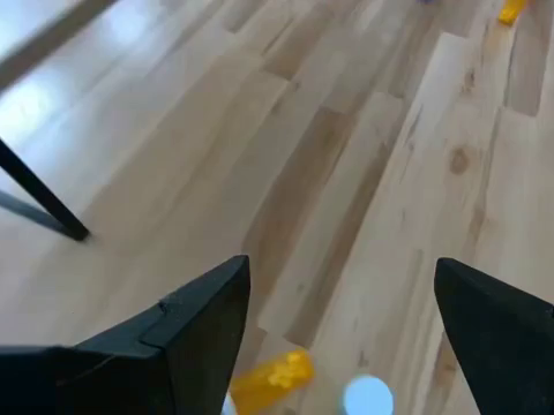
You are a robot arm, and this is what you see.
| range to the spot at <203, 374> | 7.4 cm. |
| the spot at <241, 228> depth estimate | 32.6 cm. |
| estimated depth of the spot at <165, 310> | 7.4 cm. |
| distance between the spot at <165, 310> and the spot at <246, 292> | 3.1 cm. |
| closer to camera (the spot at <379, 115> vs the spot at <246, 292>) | The spot at <246, 292>. |
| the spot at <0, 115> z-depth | 39.1 cm. |
